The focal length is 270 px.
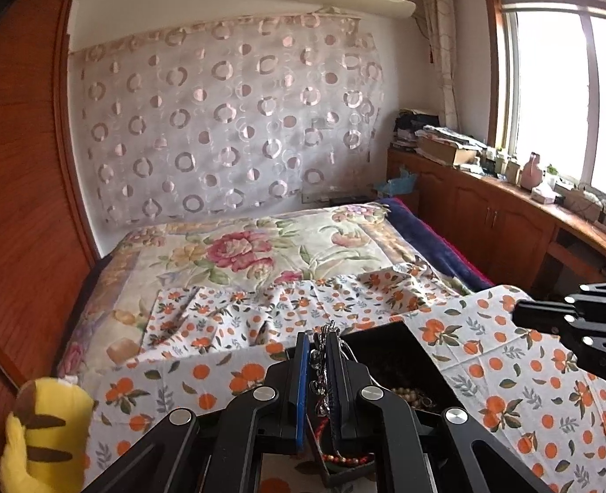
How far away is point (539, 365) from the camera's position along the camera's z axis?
0.23 meters

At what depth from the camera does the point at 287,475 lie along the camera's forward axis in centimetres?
17.3

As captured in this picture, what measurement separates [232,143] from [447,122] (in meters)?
1.60

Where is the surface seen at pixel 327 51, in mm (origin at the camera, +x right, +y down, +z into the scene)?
(157, -1448, 1628)

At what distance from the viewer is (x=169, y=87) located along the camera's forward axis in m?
1.47

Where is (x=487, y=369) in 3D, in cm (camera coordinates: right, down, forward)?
(22.4, 14.4, 24.9)

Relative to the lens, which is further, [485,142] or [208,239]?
[485,142]

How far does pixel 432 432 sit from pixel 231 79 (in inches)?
79.71

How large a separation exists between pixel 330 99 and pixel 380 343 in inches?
77.39

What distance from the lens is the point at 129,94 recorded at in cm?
139.6

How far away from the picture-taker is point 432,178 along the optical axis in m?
1.68

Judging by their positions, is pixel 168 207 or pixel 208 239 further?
pixel 168 207

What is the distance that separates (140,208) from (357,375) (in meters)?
2.14

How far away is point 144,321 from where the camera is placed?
0.68m

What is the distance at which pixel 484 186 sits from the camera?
1.26 metres

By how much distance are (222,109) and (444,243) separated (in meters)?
1.62

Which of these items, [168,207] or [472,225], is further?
[168,207]

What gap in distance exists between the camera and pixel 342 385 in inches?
3.11

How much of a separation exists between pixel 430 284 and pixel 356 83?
1.69 meters

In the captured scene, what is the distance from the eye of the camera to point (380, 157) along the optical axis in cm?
212.2

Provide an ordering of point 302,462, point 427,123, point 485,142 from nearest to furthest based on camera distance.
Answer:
point 302,462 < point 485,142 < point 427,123

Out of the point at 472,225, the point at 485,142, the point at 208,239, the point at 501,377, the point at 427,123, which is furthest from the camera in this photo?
the point at 427,123

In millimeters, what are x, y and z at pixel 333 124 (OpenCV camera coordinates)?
(222, -930, 1906)
